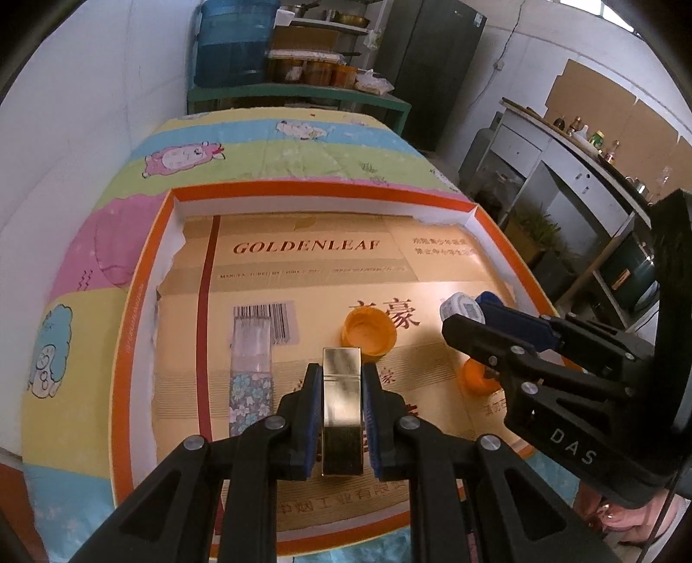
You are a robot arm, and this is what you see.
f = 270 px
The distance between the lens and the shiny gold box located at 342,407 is 10.5 cm.
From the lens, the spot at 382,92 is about 82.3 cm away.
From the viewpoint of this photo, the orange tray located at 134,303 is 10.7 cm away.
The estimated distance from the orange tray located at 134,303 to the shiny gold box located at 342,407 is 11.8 cm.
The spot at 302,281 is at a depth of 17.0 cm.
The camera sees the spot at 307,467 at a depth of 6.2 cm.
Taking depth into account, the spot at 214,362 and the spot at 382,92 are 105.8 cm apart.
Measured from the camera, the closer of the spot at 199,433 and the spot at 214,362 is the spot at 199,433.
